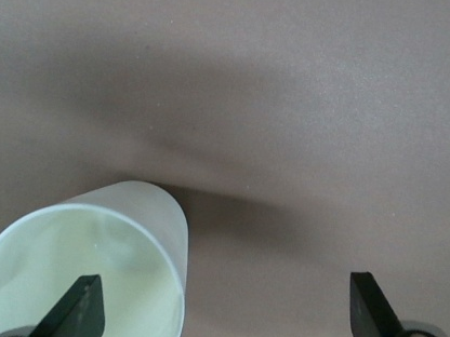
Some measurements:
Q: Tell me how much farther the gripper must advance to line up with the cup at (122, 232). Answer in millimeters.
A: 61 mm
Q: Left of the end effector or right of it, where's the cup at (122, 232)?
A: left
